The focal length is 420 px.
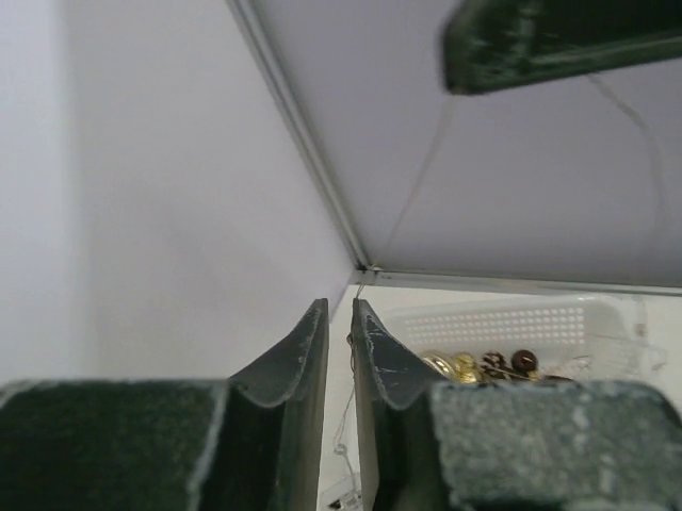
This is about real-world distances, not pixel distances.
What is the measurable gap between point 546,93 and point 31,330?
2.173ft

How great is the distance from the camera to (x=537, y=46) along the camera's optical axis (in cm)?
8.0

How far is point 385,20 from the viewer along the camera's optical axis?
573 millimetres

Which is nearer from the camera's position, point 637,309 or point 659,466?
point 659,466

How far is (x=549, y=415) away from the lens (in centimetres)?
3.3

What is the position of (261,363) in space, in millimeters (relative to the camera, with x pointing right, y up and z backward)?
(-18, -23, -90)

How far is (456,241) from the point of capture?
803mm

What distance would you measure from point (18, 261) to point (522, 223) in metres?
0.699

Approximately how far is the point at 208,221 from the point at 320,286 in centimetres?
30.1

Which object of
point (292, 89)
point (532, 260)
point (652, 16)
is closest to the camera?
point (652, 16)

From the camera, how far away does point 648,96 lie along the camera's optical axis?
0.513 m

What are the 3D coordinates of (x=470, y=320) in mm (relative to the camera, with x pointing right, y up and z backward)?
(188, -93, -620)

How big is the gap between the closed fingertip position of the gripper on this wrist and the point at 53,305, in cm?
38.7

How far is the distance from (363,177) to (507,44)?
714 mm

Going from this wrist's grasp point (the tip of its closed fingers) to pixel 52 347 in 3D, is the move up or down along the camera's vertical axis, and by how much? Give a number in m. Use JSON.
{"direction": "down", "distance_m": 0.071}

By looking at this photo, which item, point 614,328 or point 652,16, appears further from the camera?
point 614,328

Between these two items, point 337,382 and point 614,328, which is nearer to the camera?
point 614,328

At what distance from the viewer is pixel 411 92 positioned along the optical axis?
2.069 feet

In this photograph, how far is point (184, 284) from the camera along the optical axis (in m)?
0.544

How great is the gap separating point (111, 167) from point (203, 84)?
0.186 meters

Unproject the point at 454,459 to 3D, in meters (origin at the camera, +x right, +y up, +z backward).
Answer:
(0.008, -0.015, -0.031)

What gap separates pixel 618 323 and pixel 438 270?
38.7 centimetres

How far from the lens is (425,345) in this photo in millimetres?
661

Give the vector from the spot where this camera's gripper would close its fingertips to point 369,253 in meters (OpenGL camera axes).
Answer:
(0.057, 0.028, -0.782)

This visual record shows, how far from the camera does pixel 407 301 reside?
797 mm

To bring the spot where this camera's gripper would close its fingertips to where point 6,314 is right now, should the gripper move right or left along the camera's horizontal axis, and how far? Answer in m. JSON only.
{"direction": "left", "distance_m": 0.306}

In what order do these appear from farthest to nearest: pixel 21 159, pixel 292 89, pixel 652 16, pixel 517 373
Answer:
pixel 292 89 → pixel 517 373 → pixel 21 159 → pixel 652 16
